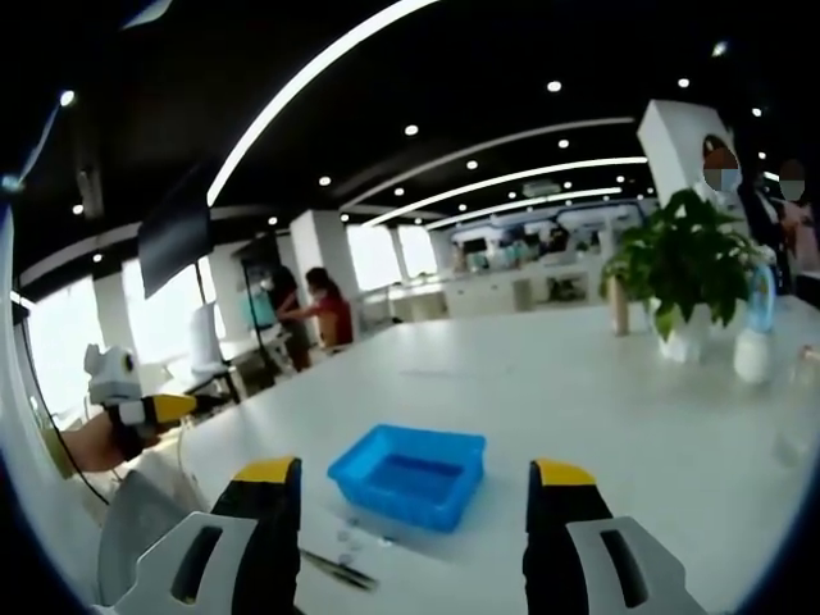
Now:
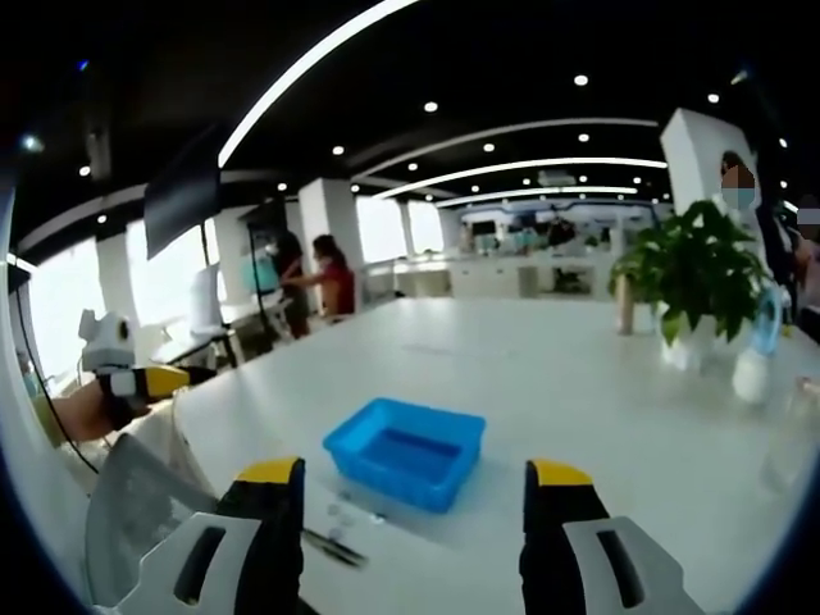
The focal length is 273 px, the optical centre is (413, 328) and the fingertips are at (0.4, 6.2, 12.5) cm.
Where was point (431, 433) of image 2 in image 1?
[433, 456]
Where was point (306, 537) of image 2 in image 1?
[317, 563]
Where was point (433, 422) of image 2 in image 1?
[435, 444]
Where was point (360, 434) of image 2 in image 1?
[364, 462]
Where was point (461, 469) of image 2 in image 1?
[465, 488]
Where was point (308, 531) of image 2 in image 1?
[318, 556]
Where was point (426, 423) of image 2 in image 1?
[428, 446]
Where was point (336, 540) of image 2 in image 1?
[346, 565]
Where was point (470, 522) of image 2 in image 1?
[476, 539]
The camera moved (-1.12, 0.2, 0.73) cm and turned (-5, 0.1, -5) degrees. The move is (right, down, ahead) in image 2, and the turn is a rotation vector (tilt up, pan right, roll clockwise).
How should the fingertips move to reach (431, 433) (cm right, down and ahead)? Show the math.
Match in image 1: (433, 456)
Lens distortion: small
With the camera's turn undone = (433, 456) rotated by (5, -0.1, 5) degrees = (422, 429)
Disparity in x = 422 - 431 = -9 px, too small to triangulate
Depth by eye ~ 34.7 cm
Right of the camera ~ 2.3 cm
Down from the camera ~ 14.2 cm
Offset = (right, down, depth) - fingertips = (2.3, 14.2, 34.7) - (0.4, 6.2, 12.5) = (1.9, 8.0, 22.2) cm
Would closing now pinch that exact spot? no
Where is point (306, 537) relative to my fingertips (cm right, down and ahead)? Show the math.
Match in image 1: (317, 563)
Lens distortion: too large to triangulate
Depth by eye ~ 21.0 cm
Right of the camera ~ -11.4 cm
Down from the camera ~ 22.3 cm
Offset = (right, down, depth) - fingertips = (-11.4, 22.3, 21.0) - (0.4, 6.2, 12.5) = (-11.8, 16.1, 8.5) cm
Would closing now pinch that exact spot? no
